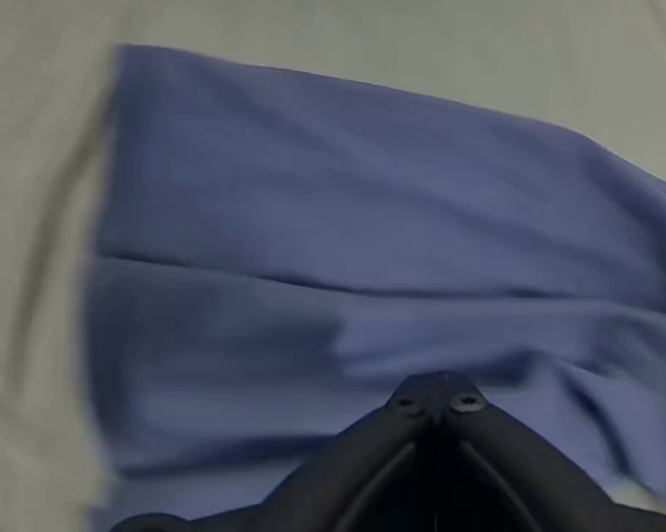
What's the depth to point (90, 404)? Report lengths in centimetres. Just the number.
14.9
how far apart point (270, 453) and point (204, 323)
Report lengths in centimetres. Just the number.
5.5
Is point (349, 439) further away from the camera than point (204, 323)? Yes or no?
no
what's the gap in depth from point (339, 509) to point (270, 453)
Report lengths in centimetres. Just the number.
8.7
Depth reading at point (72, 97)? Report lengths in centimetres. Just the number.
18.6
